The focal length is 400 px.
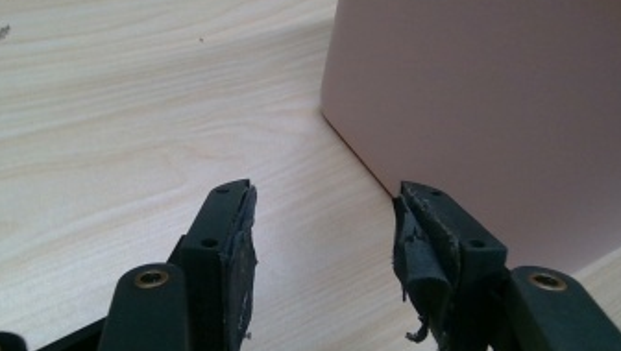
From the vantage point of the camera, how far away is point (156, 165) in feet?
0.629

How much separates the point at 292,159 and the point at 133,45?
0.129 m

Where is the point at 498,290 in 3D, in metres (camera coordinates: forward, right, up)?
(0.075, 0.035, -0.021)

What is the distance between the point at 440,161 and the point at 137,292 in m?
0.136

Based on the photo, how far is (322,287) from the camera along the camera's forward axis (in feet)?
0.545

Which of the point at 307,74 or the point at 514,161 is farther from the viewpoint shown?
the point at 307,74

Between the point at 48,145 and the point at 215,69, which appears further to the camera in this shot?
the point at 215,69

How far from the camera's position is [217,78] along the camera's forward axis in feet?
0.779

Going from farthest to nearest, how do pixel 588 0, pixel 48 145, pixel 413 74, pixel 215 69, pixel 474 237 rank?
pixel 215 69
pixel 48 145
pixel 413 74
pixel 588 0
pixel 474 237

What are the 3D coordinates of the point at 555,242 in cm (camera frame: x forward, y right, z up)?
(14.2, 8.5, -2.4)

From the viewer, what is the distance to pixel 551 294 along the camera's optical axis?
0.066 metres

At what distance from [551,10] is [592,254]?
78 mm

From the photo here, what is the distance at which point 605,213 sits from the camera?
124 mm

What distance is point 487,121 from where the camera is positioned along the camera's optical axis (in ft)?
0.477

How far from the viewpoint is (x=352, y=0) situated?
0.576 ft

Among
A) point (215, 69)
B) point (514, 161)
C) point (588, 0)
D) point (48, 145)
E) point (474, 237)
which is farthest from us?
point (215, 69)

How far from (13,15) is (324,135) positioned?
212 mm

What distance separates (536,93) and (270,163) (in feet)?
0.390

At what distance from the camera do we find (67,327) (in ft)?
0.460

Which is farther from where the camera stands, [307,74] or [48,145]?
[307,74]

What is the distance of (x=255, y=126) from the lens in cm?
21.8

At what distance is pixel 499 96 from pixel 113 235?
0.158 meters

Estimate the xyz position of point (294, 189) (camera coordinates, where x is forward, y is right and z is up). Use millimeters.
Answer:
(195, -8, -7)
